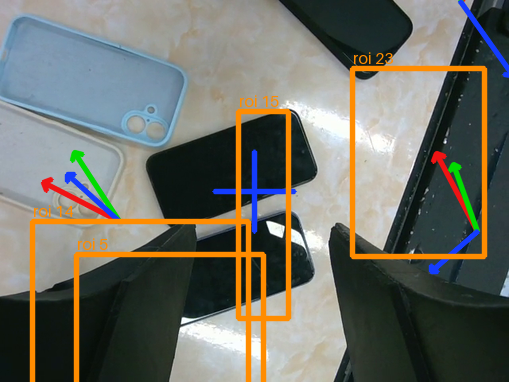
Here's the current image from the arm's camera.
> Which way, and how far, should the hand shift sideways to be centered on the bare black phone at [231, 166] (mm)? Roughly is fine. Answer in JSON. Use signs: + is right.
{"right_mm": -26}
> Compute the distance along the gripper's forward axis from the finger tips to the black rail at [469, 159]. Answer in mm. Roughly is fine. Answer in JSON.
{"result_mm": 151}
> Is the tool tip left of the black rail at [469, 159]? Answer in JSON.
{"result": true}
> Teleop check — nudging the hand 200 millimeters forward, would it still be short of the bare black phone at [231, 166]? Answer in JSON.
{"result": false}
